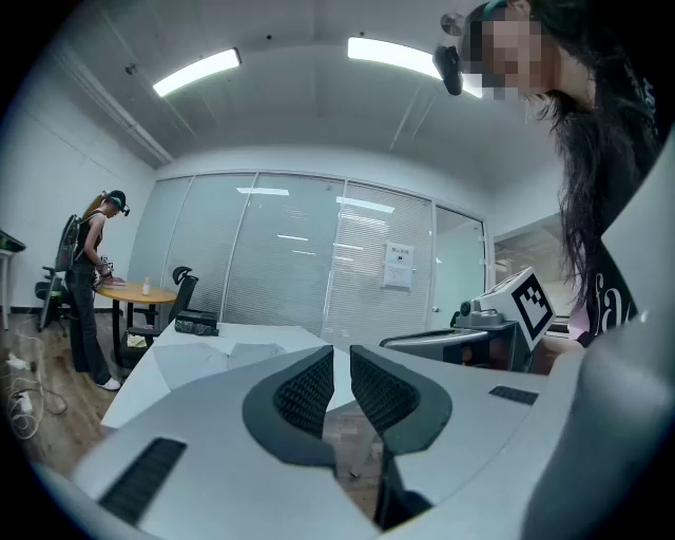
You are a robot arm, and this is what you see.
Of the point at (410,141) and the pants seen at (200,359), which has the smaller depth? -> pants seen at (200,359)
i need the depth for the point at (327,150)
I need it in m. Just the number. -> 1.71
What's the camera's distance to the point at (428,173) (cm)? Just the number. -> 178
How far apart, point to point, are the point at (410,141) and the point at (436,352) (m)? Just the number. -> 2.54
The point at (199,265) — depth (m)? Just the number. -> 1.47
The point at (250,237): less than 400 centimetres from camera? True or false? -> true
